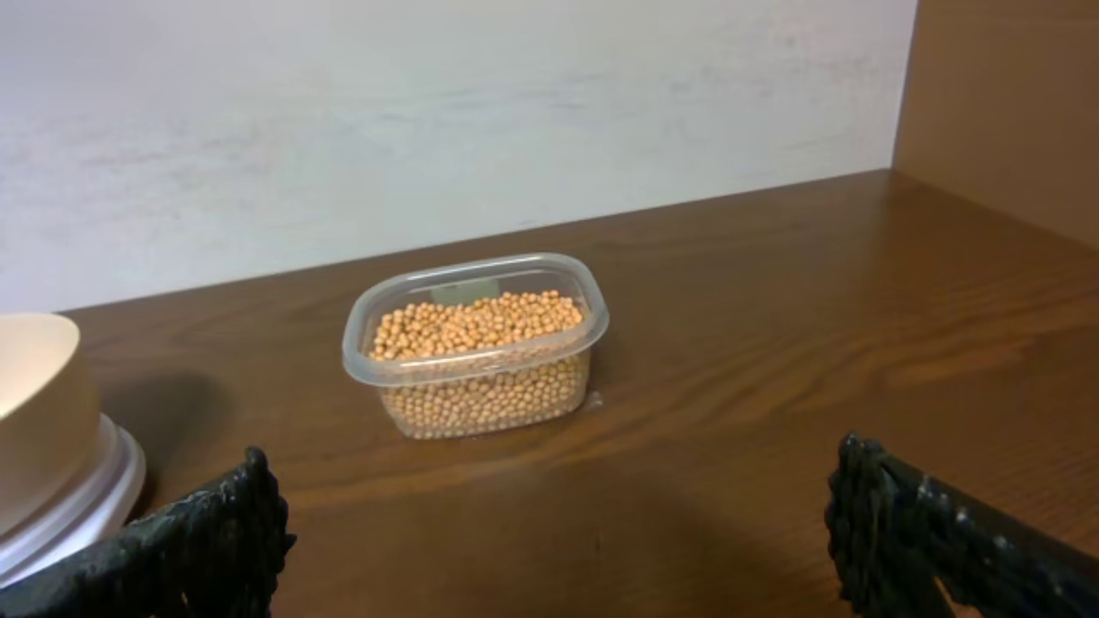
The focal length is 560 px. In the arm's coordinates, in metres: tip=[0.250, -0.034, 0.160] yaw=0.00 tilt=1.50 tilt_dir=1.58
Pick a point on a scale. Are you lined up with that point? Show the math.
Scale: pixel (81, 515)
Spot straight below the gripper: below the image
Gap right in the image ≈ -0.263 m
Gap up in the image ≈ 0.134 m
Image right, in the arm's axes = (cos(yaw), sin(yaw)) = (cos(0.00), sin(0.00)) = (1.000, 0.000)
Image up, in the arm's axes = (-sin(yaw), cos(yaw)) = (0.000, 1.000)
Move = gap right * image right + gap up * image up = -0.263 * (1.000, 0.000) + 0.134 * (0.000, 1.000) = (-0.263, 0.134) m
Target = tip + move = (0.250, -0.034) + (-0.263, 0.134) = (-0.013, 0.100) m
Distance to move = sqrt((-0.263)^2 + 0.134^2) = 0.295 m
Lined up (within 0.02 m)? 0.295 >= 0.02, so no
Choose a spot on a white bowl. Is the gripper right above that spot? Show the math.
White bowl: pixel (47, 388)
Spot straight below the gripper: below the image
Gap right in the image ≈ -0.253 m
Gap up in the image ≈ 0.148 m
Image right, in the arm's axes = (cos(yaw), sin(yaw)) = (cos(0.00), sin(0.00)) = (1.000, 0.000)
Image up, in the arm's axes = (-sin(yaw), cos(yaw)) = (0.000, 1.000)
Move = gap right * image right + gap up * image up = -0.253 * (1.000, 0.000) + 0.148 * (0.000, 1.000) = (-0.253, 0.148) m
Target = tip + move = (0.250, -0.034) + (-0.253, 0.148) = (-0.003, 0.114) m
Distance to move = sqrt((-0.253)^2 + 0.148^2) = 0.293 m
Lined up (within 0.02 m)? 0.293 >= 0.02, so no
